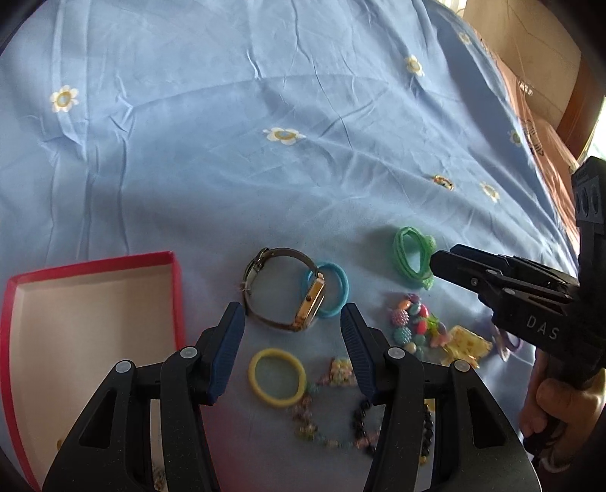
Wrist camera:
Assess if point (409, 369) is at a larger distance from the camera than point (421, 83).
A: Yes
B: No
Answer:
B
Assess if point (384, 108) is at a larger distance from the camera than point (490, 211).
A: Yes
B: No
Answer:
A
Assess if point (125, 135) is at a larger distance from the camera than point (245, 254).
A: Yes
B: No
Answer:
A
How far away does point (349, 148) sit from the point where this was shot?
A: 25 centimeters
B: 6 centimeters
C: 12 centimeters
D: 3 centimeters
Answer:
A
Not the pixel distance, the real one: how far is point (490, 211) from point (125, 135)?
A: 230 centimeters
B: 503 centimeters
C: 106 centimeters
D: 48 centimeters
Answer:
D
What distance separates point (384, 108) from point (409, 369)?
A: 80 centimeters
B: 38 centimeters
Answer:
B
